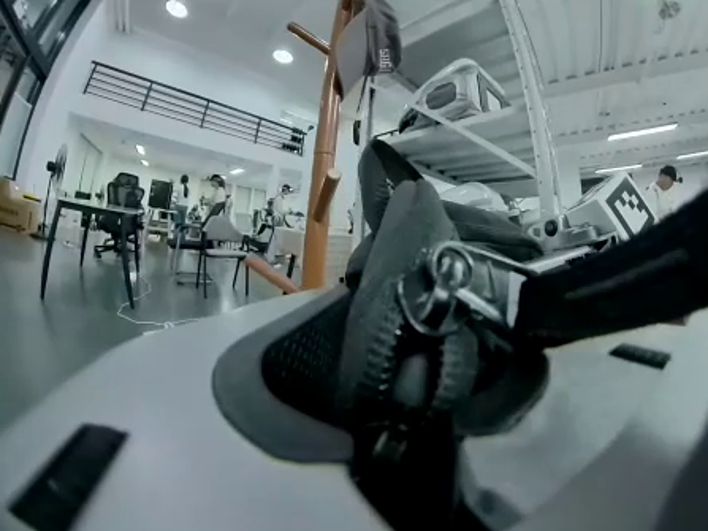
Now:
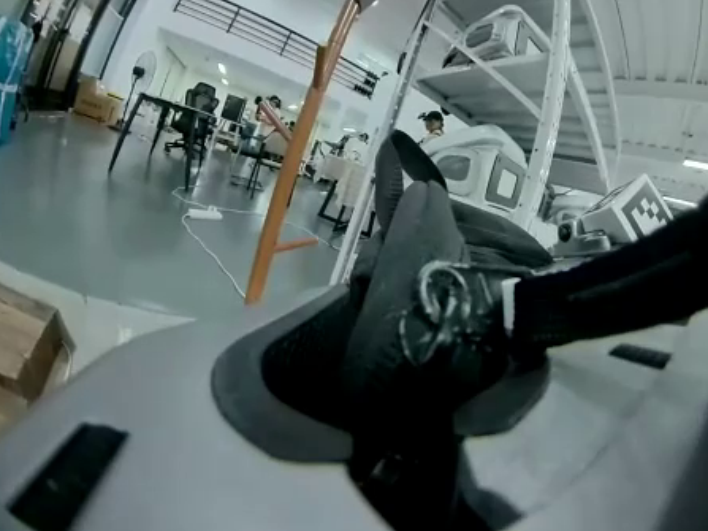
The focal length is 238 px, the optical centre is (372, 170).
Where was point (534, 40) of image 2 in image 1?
[492, 91]
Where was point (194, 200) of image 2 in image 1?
[143, 317]
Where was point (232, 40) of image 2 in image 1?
[147, 118]
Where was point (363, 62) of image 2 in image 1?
[286, 120]
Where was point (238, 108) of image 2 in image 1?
[165, 193]
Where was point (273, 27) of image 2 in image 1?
[189, 99]
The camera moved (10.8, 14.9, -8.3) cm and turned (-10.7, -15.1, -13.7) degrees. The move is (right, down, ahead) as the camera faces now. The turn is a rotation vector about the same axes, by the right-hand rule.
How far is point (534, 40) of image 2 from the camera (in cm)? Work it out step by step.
In image 1: (492, 91)
Lens distortion: too large to triangulate
Depth by eye ≈ 62.2 cm
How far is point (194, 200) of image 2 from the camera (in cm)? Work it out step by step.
In image 1: (143, 317)
Lens distortion: too large to triangulate
Depth by eye ≈ 169.4 cm
